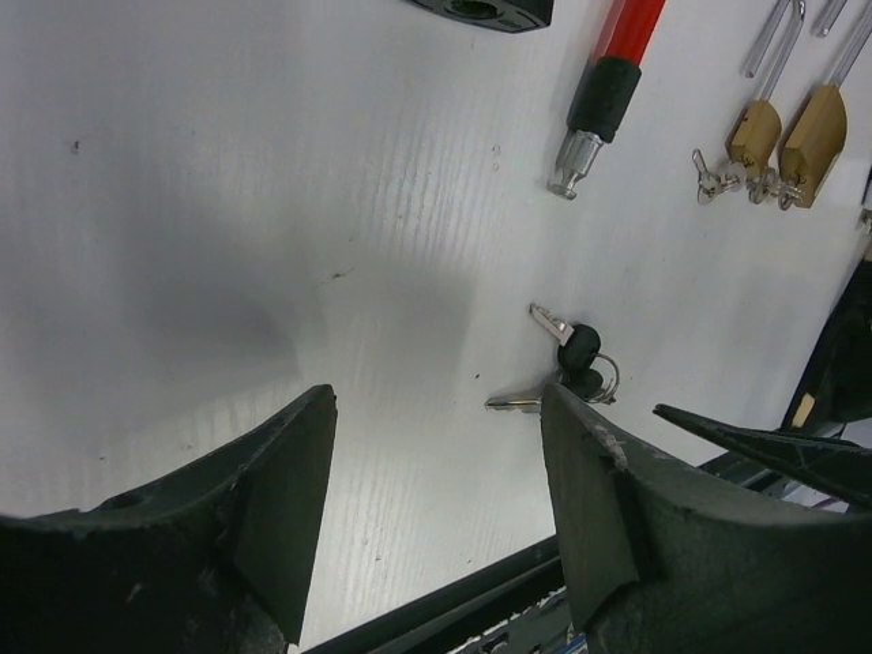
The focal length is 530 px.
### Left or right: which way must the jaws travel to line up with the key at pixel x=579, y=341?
right

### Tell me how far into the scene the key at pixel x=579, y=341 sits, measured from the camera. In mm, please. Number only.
232

